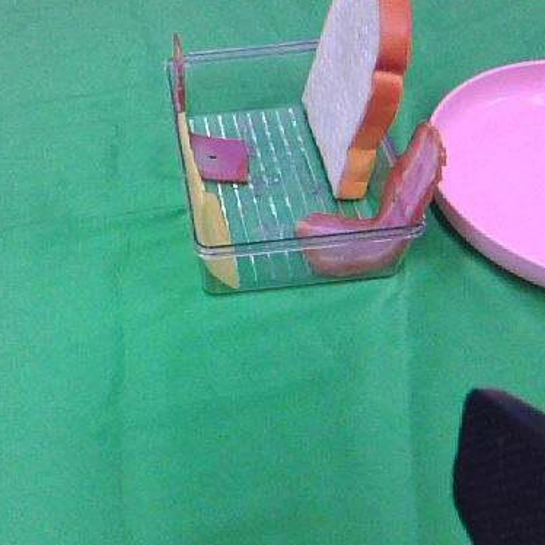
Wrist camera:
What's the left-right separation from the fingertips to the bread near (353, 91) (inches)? right 4.7 in
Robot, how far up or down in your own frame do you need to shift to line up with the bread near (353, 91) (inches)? up 0.3 in
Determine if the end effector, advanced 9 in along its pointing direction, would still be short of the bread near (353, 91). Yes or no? yes
